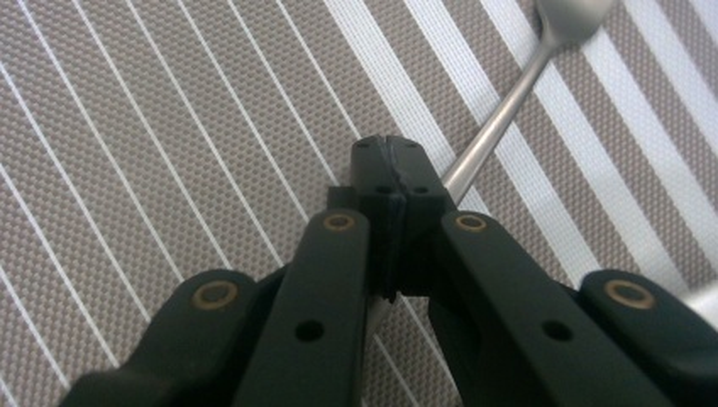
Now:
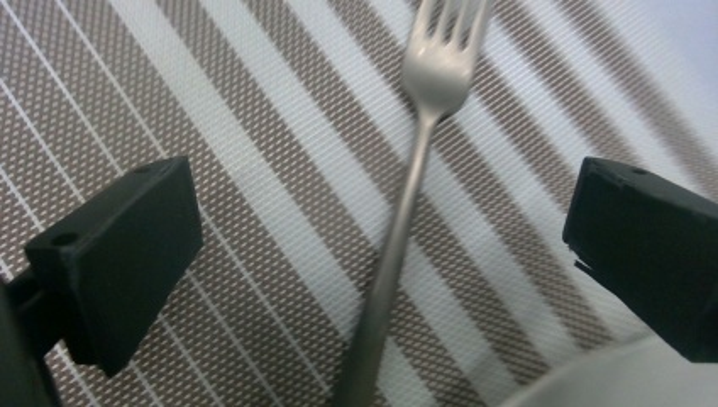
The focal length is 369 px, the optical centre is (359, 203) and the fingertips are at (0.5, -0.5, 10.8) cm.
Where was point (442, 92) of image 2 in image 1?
[573, 18]
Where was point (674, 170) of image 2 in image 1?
out of view
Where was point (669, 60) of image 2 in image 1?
out of view
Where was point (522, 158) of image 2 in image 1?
[650, 108]
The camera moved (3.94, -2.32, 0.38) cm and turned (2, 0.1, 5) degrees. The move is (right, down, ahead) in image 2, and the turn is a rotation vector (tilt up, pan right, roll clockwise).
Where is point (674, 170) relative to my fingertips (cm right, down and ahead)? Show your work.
Same point in image 1: out of view, so can't triangulate
Depth ≈ 12.3 cm
Right of the camera ≈ 10.7 cm
Down from the camera ≈ -1.1 cm
From the fingertips = (right, down, depth) - fingertips = (10.7, -1.1, 12.3) - (0.5, -0.5, 10.8) = (10.2, -0.6, 1.5) cm
Between the fingers? no
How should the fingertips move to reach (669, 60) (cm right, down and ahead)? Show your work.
Same point in image 1: out of view, so can't triangulate
Depth ≈ 12.9 cm
Right of the camera ≈ 11.0 cm
Down from the camera ≈ -5.1 cm
From the fingertips = (right, down, depth) - fingertips = (11.0, -5.1, 12.9) - (0.5, -0.5, 10.8) = (10.5, -4.6, 2.1) cm
Between the fingers? no
